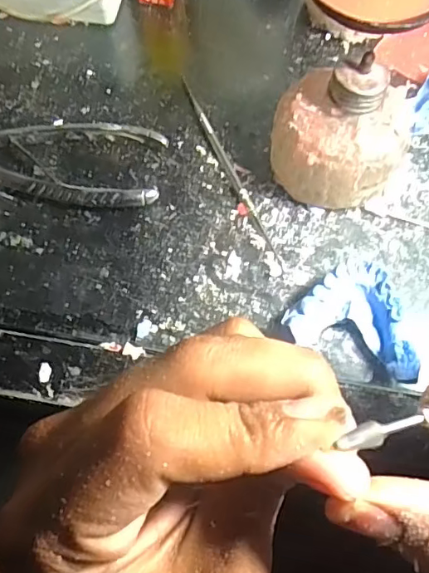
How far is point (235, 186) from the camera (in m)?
0.314
